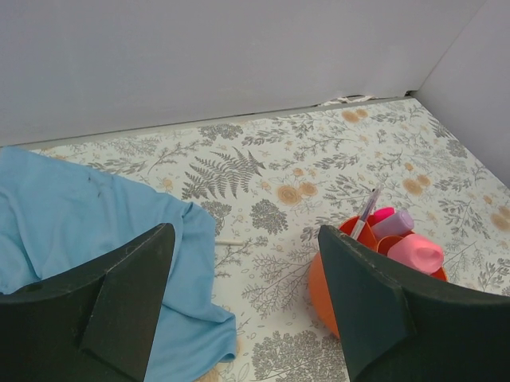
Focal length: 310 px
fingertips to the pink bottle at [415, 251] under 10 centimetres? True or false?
False
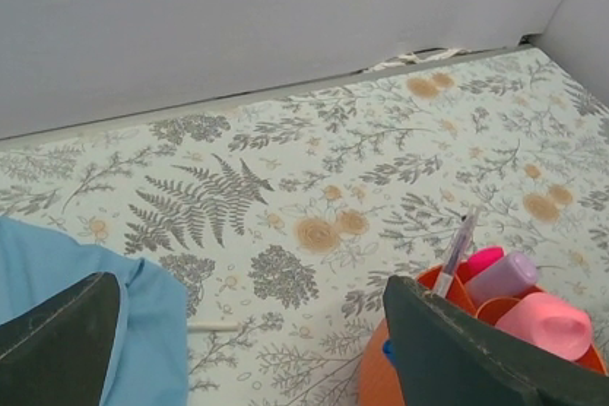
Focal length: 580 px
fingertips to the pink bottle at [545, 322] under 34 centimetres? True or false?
True
